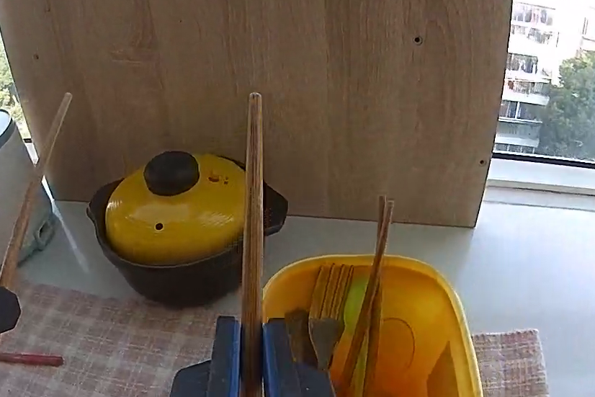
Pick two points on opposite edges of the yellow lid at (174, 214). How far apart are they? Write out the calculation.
Actual span ≈ 10.2 cm
Edge pixels: (174, 151), (174, 264)
Span in pixels = 264 − 151 = 113 px
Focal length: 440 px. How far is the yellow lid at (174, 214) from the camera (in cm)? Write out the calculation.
Distance = focal length × actual span / span in pixels = 440 × 10.2 / 113 = 39.7 cm
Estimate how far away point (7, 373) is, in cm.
37.1
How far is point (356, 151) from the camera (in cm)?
43.8
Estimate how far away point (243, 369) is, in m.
0.111
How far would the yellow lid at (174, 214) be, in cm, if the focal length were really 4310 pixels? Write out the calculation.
Distance = focal length × actual span / span in pixels = 4310 × 10.2 / 113 = 389.0 cm
